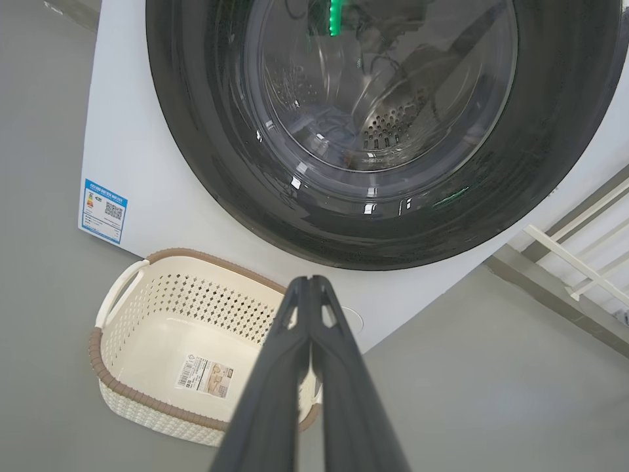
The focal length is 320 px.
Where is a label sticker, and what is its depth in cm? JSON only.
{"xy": [105, 205], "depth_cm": 47.2}
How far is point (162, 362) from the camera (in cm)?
45.3
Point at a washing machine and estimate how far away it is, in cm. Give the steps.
Pixel: (335, 138)
Opposite edges: (82, 175), (586, 175)
Size in pixels = 586 - 82 = 504 px
Actual size ~ 65.7 cm
Depth = focal length * actual size / size in pixels = 320 * 65.7 / 504 = 41.7 cm
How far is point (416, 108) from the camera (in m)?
0.36
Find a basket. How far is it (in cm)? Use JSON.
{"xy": [178, 335], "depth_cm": 49.2}
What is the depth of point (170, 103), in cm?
33.8
